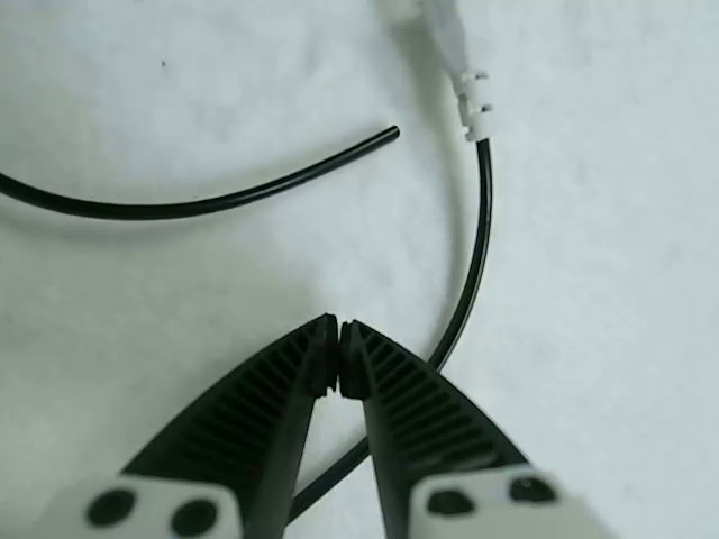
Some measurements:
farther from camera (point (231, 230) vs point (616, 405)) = point (616, 405)
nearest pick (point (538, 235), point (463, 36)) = point (463, 36)
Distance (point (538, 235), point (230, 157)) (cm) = 8.6
